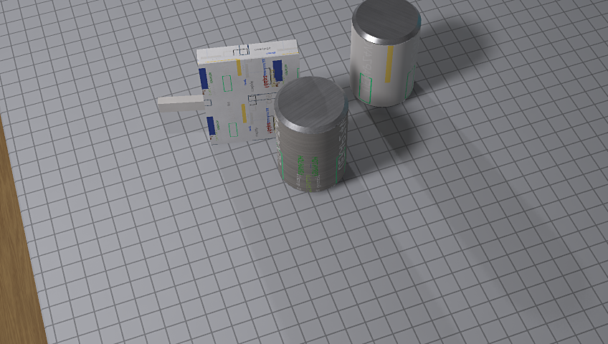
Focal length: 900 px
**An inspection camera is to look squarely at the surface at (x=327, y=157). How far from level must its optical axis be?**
0°

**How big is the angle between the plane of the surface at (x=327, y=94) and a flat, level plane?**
0°

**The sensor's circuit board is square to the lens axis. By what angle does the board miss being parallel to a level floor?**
36°

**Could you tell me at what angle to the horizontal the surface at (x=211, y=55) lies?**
0°

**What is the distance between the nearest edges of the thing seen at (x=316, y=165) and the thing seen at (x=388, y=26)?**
7 centimeters

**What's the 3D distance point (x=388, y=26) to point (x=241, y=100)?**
17 centimeters

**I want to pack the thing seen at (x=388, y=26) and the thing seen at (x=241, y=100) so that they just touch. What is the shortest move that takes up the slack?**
7 centimeters

